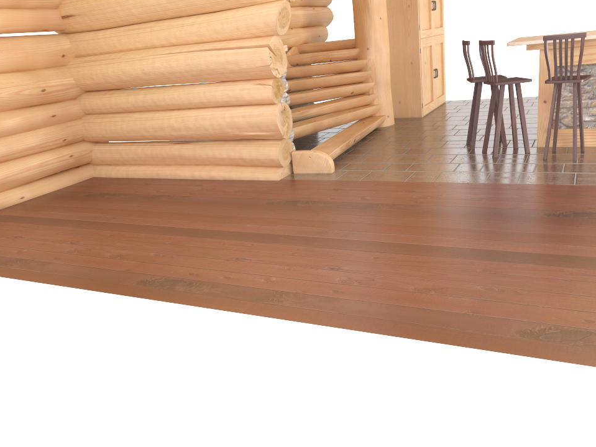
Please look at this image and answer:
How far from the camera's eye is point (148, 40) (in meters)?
6.90

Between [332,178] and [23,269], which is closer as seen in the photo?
[23,269]

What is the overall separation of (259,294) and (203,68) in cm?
373

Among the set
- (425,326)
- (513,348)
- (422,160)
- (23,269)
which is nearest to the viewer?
(513,348)

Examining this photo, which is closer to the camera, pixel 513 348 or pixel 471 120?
pixel 513 348

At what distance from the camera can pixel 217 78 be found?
6.55m

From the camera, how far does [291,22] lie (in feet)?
29.5

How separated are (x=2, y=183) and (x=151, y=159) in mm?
1799

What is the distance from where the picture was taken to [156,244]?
486 centimetres

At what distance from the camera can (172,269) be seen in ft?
14.0

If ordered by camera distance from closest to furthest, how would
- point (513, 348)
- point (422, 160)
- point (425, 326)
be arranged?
point (513, 348) < point (425, 326) < point (422, 160)

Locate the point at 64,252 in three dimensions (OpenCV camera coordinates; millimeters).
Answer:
(-2078, 261, 4929)

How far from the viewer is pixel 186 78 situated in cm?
672

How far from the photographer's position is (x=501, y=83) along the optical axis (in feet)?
20.3

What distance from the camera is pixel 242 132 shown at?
6.60m

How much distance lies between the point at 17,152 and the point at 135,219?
2.34 metres

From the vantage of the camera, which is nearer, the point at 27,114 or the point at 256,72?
the point at 256,72

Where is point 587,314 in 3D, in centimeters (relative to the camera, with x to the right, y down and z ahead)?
(158, 49, 299)

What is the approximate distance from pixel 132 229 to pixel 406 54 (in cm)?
619

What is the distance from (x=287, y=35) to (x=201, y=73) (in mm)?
2868

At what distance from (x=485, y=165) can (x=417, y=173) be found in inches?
30.0

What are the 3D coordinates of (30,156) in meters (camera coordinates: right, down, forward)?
(-3.44, -0.85, 7.12)

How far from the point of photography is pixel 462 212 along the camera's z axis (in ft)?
15.6
